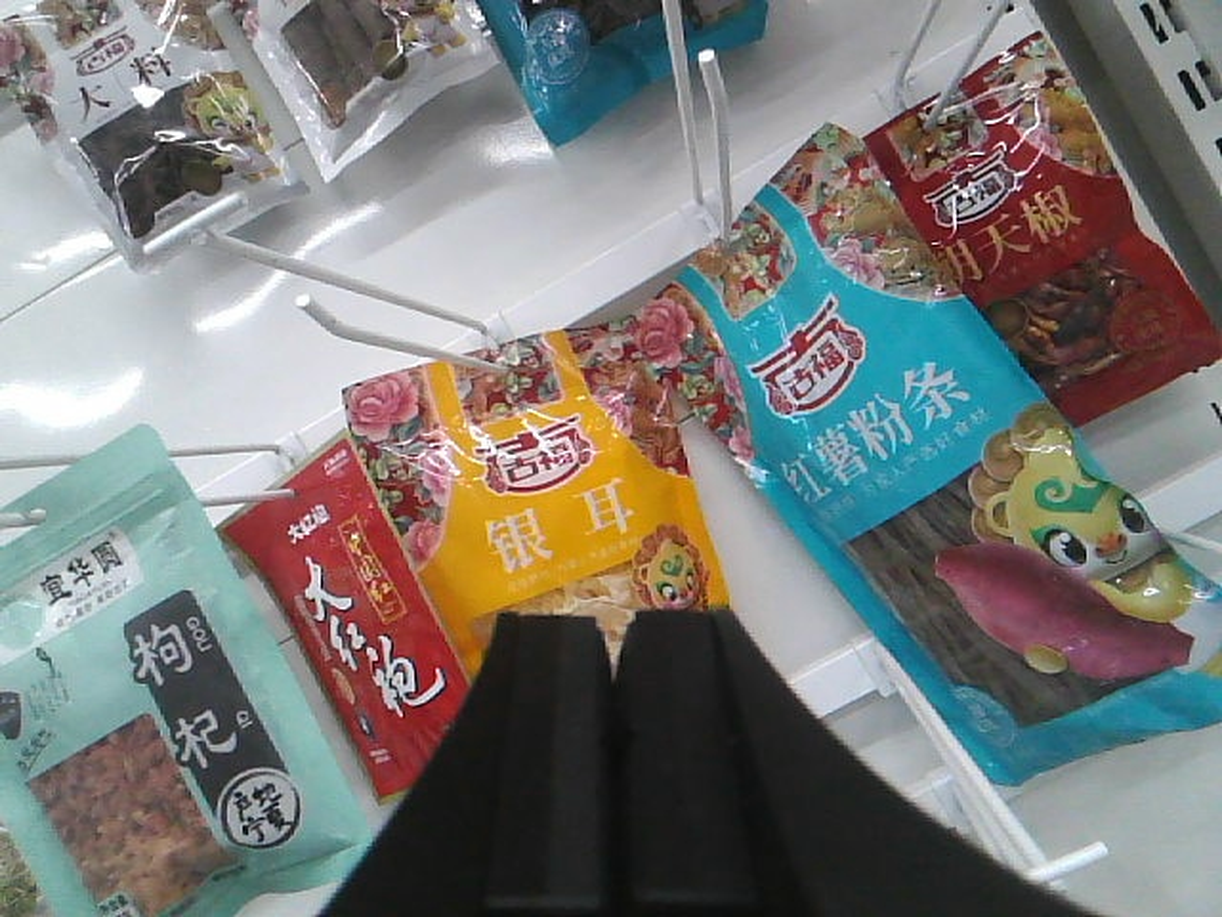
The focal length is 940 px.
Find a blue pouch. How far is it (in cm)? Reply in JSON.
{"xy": [1016, 581], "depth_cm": 49.3}
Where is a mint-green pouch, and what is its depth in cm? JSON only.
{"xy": [172, 782], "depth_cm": 36.2}
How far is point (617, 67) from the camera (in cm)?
58.3
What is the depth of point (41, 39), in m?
0.609
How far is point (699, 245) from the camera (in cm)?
59.4
